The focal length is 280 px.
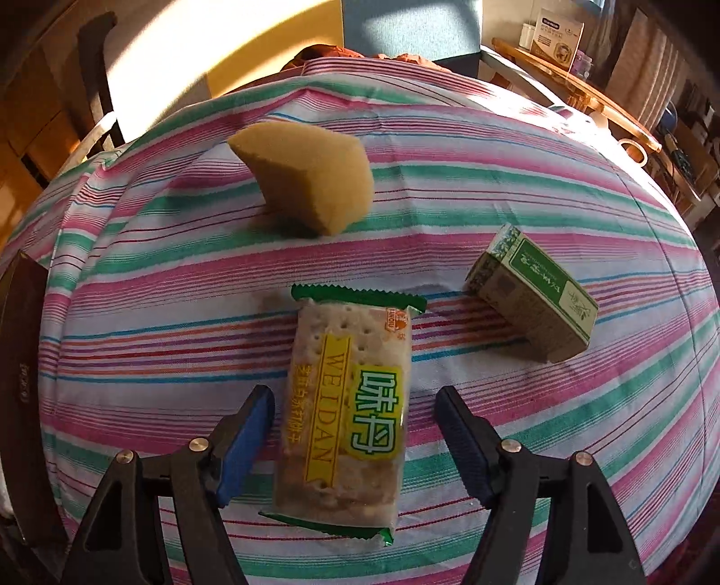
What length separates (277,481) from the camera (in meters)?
0.090

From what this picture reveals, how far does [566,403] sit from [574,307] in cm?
5.4

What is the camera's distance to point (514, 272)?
0.361ft

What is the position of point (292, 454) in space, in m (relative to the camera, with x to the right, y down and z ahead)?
(-0.023, 0.053, 0.093)

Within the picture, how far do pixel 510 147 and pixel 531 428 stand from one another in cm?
23.8

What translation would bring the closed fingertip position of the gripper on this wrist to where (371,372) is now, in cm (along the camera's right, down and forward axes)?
(0.5, -1.4, -2.5)

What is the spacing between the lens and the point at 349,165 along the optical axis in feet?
0.377

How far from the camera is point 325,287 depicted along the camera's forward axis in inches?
4.90

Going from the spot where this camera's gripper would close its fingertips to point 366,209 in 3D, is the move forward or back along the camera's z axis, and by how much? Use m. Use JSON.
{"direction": "forward", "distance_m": 0.022}

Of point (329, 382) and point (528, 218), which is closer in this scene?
point (329, 382)

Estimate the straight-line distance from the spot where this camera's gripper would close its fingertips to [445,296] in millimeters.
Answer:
66

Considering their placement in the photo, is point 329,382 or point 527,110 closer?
point 329,382

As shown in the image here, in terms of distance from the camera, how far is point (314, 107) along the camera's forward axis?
0.656ft

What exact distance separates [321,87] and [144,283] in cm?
22.1

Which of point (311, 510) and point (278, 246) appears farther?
point (278, 246)

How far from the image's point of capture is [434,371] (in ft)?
0.407

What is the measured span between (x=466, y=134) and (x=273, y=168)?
19.0cm

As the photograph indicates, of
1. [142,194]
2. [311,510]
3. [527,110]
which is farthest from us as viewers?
[527,110]

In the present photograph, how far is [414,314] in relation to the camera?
12.1 centimetres

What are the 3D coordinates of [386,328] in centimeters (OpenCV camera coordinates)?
(1.3, 0.6, 11.2)

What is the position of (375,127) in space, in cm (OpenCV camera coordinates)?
(1.8, -16.0, 19.7)

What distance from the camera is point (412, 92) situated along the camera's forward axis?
0.216 metres

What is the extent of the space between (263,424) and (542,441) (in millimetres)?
134

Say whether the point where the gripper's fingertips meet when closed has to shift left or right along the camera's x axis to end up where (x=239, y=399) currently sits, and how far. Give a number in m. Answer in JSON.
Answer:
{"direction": "left", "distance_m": 0.055}

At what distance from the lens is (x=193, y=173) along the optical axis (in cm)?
16.2

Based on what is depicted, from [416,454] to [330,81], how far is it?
290 millimetres

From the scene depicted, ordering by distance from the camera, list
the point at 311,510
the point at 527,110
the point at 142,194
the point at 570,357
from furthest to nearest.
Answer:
the point at 527,110 > the point at 142,194 > the point at 570,357 > the point at 311,510
